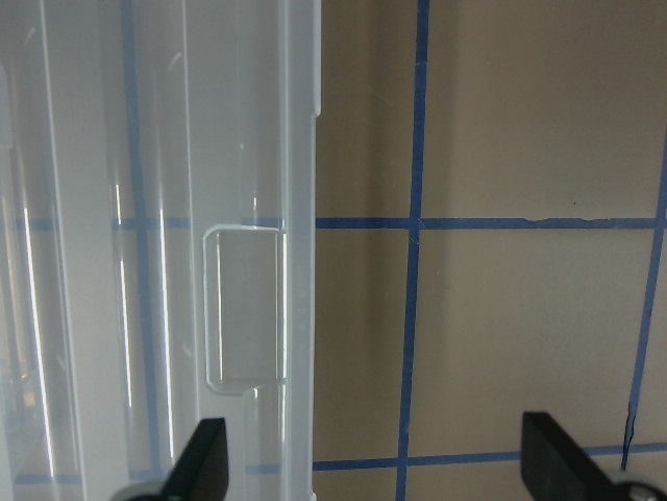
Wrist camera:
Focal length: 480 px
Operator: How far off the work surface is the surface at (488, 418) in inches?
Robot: 0.0 in.
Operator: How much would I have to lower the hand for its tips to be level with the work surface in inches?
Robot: 10.9 in.
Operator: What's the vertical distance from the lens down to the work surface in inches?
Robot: 16.5 in.
